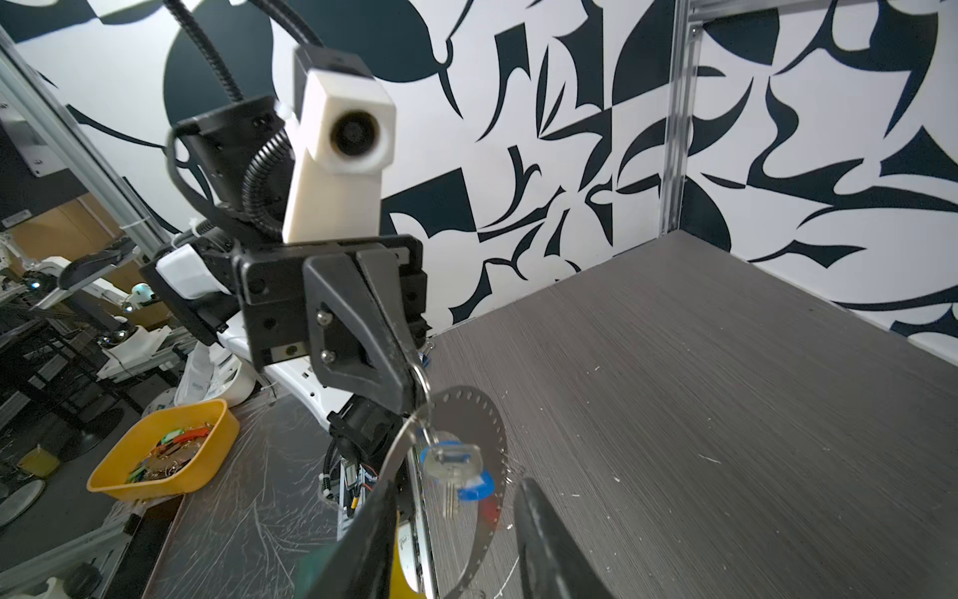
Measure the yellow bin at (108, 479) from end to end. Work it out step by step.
Actual size ≈ 25.4 cm
Edge pixels: (98, 464), (234, 440)
Apparent size = √((234 - 98)² + (464 - 440)²) = 138 px
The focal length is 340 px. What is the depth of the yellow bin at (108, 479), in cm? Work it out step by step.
Distance = focal length × actual size / apparent size = 340 × 25.4 / 138 = 62.6 cm
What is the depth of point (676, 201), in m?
0.801
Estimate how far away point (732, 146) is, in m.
0.643
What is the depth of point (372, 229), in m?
0.193
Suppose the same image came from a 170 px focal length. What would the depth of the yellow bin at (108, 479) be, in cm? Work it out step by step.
Distance = focal length × actual size / apparent size = 170 × 25.4 / 138 = 31.3 cm
